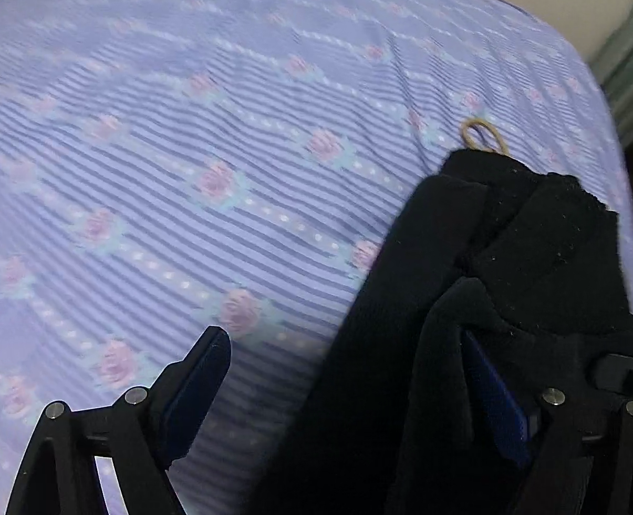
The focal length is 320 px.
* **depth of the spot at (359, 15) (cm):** 24.1
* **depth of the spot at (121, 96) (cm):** 17.2
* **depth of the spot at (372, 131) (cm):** 18.5
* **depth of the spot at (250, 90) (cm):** 18.5
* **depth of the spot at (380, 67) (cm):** 21.0
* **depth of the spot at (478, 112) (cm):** 21.0
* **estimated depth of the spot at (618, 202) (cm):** 21.8
